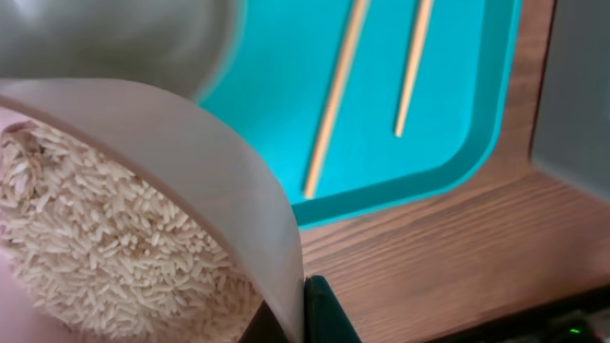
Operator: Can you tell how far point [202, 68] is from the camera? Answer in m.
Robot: Estimated at 0.188 meters.
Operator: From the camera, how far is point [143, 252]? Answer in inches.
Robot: Estimated at 4.9 inches.
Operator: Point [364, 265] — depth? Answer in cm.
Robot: 32.6 centimeters, roughly.
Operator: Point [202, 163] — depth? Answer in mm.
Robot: Estimated at 77 millimeters.
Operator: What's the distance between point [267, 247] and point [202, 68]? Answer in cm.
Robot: Somewhere around 14.0 centimeters.
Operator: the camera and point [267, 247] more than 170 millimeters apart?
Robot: No
